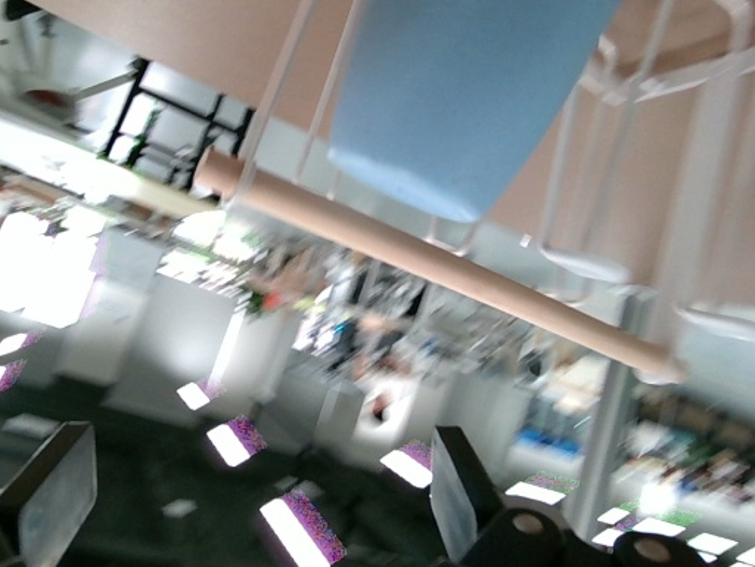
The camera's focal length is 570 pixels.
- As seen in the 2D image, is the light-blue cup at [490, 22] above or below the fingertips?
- above
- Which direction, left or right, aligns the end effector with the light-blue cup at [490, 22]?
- right
